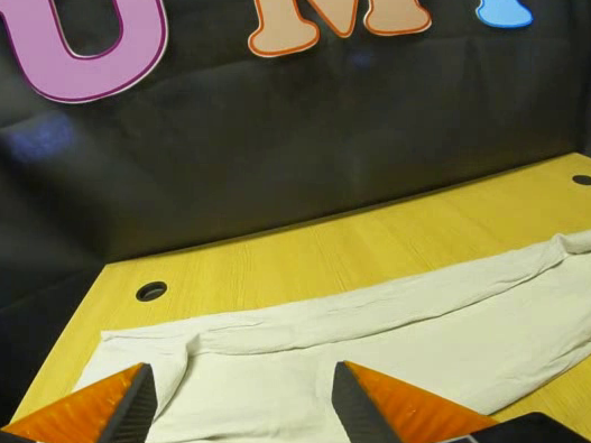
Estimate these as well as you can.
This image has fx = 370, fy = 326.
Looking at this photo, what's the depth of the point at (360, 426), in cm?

roughly 10.9 centimeters

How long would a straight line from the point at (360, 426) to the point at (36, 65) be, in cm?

roughly 62.7 centimeters

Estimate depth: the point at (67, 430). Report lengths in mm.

roughly 75 millimeters

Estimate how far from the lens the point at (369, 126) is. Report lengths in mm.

roughly 582 millimeters

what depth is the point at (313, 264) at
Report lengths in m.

roughly 0.530 meters

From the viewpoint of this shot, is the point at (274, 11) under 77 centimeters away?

yes

